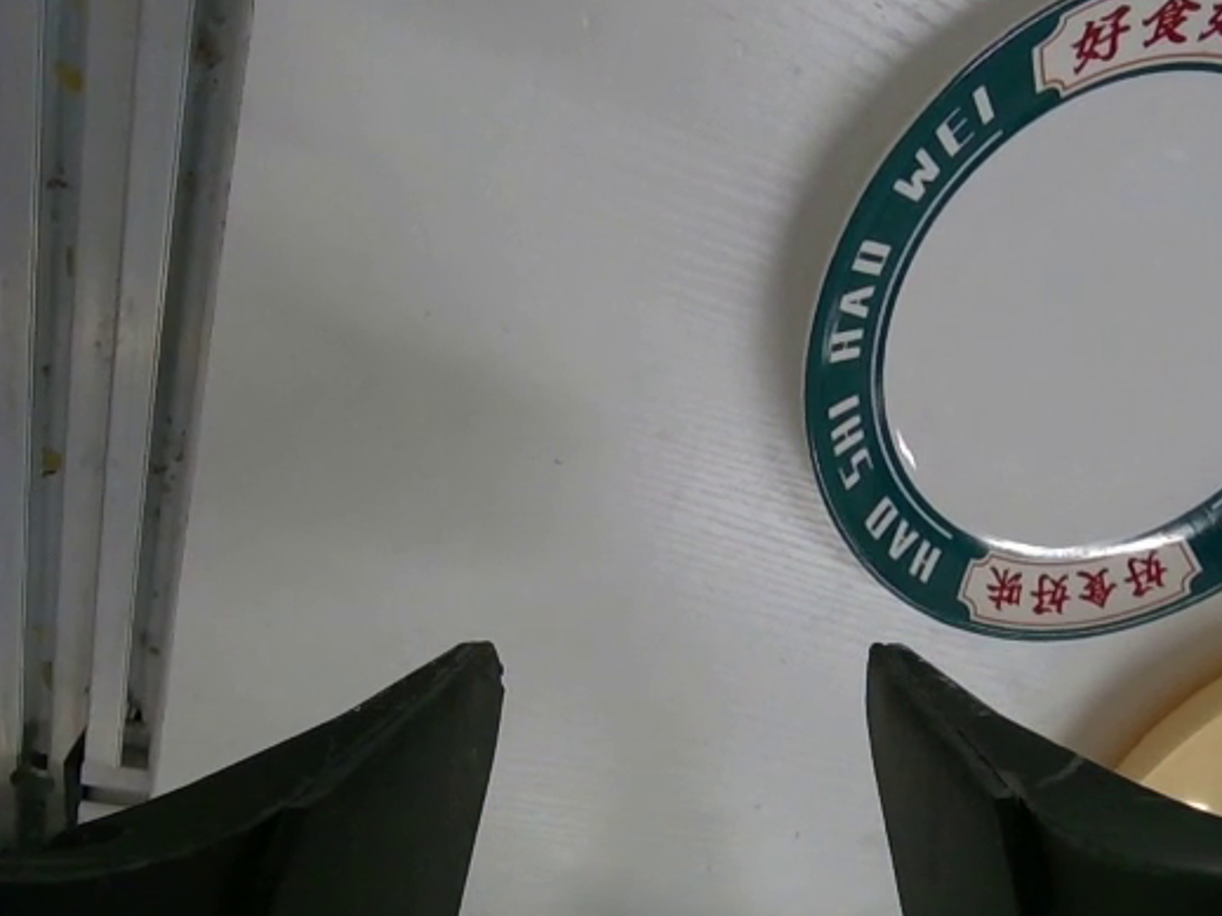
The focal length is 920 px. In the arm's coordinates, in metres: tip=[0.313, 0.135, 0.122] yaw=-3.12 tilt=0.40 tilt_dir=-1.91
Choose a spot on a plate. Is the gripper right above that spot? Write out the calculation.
Plate: pixel (1138, 307)
Going straight down, the gripper lands at: (630, 420)
Gap right in the image ≈ 0.136 m
Gap up in the image ≈ 0.025 m
Image right, in the arm's axes = (cos(yaw), sin(yaw)) = (cos(-3.12), sin(-3.12)) = (-1.000, -0.022)
Image up, in the arm's axes = (-sin(yaw), cos(yaw)) = (0.022, -1.000)
Move = gap right × image right + gap up × image up = 0.136 × (-1.000, -0.022) + 0.025 × (0.022, -1.000) = (-0.135, -0.028) m
Goal = tip + move = (0.313, 0.135) + (-0.135, -0.028) = (0.178, 0.107) m
Distance to move = √((-0.135)² + (-0.028)²) = 0.138 m
Lined up (within 0.02 m)? 0.138 ≥ 0.02, so no
